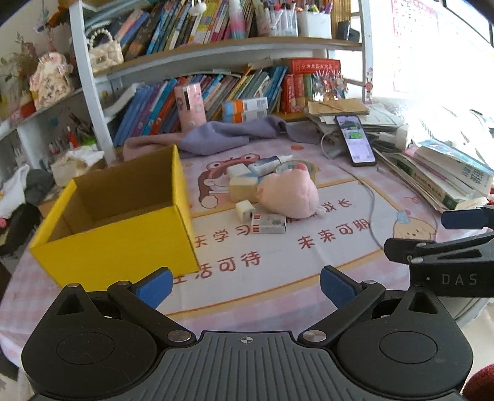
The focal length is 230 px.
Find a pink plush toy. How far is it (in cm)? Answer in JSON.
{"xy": [290, 194], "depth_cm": 34.4}
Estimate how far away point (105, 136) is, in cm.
60.1
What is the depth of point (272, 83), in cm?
71.0
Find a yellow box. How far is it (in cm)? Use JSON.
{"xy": [120, 221], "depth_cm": 23.1}
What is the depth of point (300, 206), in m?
0.347
